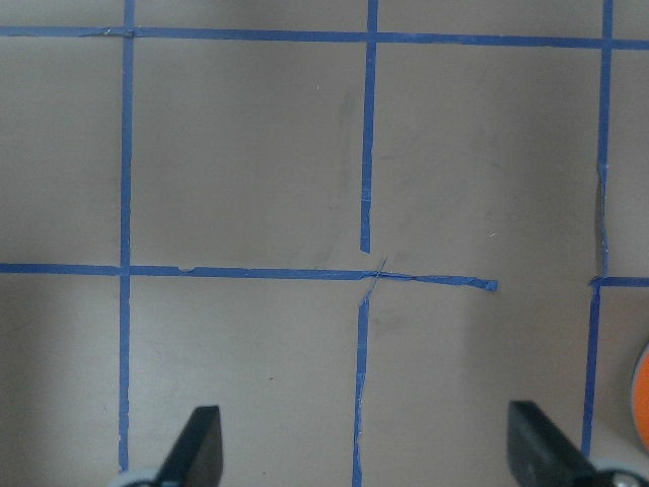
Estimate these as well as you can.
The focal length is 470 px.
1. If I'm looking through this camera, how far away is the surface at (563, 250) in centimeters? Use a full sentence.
Relative to the camera, the surface at (563, 250) sits at a depth of 47.9 cm.
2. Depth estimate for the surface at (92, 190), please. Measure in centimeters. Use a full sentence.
The photo places the surface at (92, 190) at a depth of 47.6 cm.
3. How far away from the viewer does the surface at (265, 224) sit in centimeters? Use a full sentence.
The estimated depth of the surface at (265, 224) from the camera is 47.8 cm.
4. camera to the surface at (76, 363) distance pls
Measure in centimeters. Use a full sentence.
The distance from the camera to the surface at (76, 363) is 48.5 cm.
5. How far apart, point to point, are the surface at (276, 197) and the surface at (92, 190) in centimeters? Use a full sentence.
The vector from the surface at (276, 197) to the surface at (92, 190) has a length of 18.6 cm.
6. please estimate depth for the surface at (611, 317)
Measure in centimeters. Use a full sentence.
The surface at (611, 317) has a depth from the camera of 48.2 cm.
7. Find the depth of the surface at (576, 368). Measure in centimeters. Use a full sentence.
From the lens, the surface at (576, 368) is about 48.5 cm away.
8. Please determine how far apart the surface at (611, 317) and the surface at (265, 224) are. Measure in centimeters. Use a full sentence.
A straight line from the surface at (611, 317) to the surface at (265, 224) would be 36.8 cm long.
